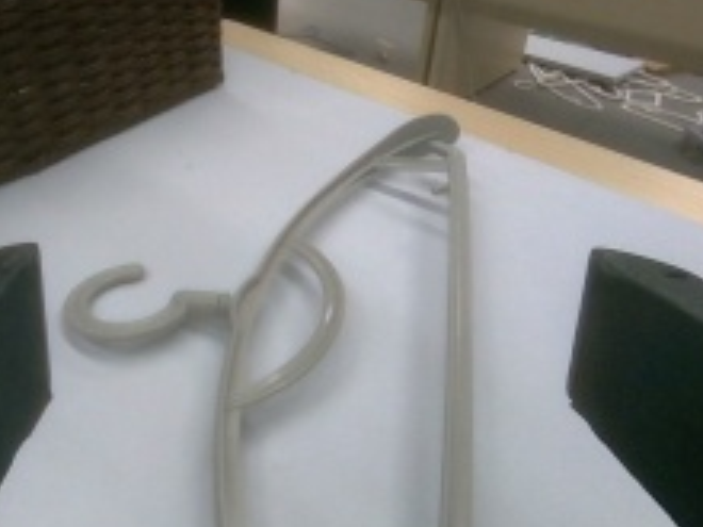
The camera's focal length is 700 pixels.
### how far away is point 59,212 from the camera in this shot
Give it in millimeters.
Around 391 mm.

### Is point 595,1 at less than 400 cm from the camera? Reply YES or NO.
YES.

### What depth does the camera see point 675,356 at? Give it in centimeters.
Around 8.8 cm.

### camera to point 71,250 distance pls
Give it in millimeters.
Around 364 mm.

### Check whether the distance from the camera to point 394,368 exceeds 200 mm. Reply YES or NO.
YES.

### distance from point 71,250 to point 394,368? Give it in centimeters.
Around 18.5 cm.

